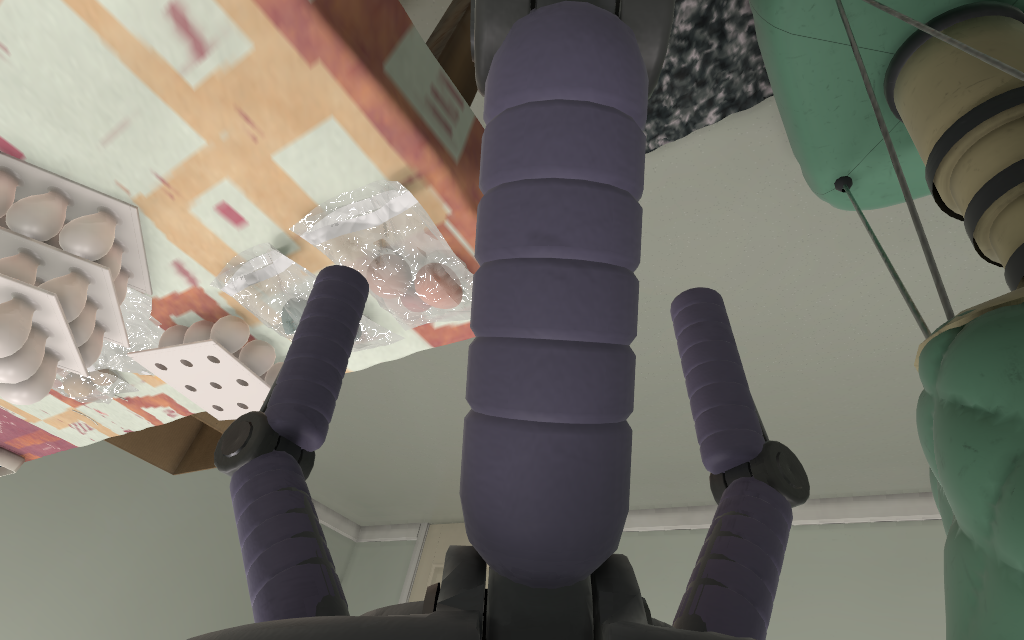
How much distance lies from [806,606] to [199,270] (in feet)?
7.644

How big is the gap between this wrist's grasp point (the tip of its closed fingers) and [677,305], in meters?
0.048

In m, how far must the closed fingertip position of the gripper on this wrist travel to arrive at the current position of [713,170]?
1.219

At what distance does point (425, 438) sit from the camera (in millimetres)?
2501

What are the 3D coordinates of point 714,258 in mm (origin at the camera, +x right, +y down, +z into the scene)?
(513, -156, 1412)

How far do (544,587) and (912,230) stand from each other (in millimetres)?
1516

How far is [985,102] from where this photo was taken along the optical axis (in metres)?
0.628

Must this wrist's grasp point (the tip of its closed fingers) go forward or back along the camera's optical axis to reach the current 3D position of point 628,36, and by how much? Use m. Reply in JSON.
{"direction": "back", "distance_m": 0.085}

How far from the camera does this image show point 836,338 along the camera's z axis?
5.079ft

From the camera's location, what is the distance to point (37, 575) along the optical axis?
230.5 centimetres

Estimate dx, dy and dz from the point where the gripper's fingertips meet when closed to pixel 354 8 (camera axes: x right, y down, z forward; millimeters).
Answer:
(-116, -199, 270)

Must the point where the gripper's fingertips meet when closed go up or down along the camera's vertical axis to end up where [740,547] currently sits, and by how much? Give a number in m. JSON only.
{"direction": "down", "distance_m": 0.065}

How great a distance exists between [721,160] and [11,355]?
47.30 inches

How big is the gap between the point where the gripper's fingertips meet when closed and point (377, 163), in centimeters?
35.6

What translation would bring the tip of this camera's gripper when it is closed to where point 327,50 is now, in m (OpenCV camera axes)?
(-0.131, -0.162, 0.257)

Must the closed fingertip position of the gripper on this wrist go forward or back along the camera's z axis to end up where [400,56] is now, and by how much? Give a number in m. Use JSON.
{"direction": "forward", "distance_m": 0.304}

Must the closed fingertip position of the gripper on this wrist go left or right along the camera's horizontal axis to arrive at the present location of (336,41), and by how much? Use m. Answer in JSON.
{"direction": "left", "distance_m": 0.124}

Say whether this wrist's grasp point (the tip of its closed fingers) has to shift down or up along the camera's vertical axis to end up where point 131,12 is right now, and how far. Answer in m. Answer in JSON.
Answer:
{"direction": "up", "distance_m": 0.191}

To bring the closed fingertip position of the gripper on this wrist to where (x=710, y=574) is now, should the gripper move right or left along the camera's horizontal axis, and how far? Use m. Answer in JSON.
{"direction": "right", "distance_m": 0.031}

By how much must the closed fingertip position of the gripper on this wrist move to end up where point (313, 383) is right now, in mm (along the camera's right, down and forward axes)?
(-47, 38, -6)
